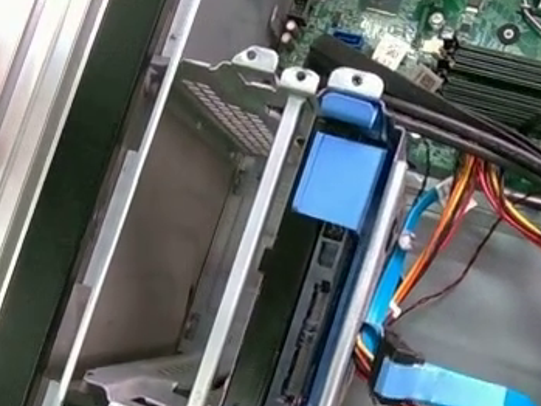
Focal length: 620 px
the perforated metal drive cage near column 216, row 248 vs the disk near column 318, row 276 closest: disk
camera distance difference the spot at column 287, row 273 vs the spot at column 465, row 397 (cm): 4.5
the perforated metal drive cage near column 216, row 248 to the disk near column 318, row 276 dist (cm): 17.1
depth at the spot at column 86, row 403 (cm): 18.6
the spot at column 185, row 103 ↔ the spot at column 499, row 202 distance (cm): 14.0
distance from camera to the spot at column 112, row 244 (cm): 19.5
